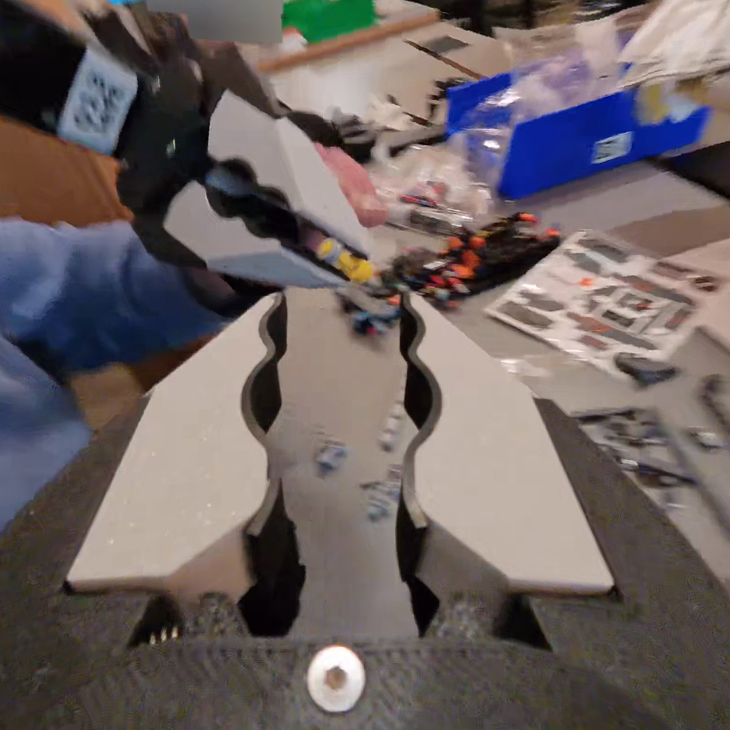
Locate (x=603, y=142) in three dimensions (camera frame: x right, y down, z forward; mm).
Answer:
(299, -285, 620)

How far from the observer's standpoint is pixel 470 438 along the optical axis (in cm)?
8.6

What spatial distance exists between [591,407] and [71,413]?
424 mm

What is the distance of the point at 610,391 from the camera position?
396mm

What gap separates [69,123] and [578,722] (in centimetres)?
26.1

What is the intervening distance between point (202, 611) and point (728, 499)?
0.360m

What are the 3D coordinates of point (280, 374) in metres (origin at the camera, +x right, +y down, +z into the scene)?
(-0.090, 0.009, 0.493)

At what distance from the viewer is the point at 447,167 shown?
69.0 centimetres

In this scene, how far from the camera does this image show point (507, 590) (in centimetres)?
6.5

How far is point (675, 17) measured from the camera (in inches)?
17.22

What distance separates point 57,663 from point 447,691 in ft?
0.140

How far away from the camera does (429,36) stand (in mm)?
1579

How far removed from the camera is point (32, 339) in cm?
38.7

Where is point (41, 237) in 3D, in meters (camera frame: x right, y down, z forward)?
(-0.272, -0.107, 0.385)

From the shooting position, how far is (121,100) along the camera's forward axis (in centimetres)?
22.0

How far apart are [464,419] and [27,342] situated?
42.2 centimetres

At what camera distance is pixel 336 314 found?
0.547 m
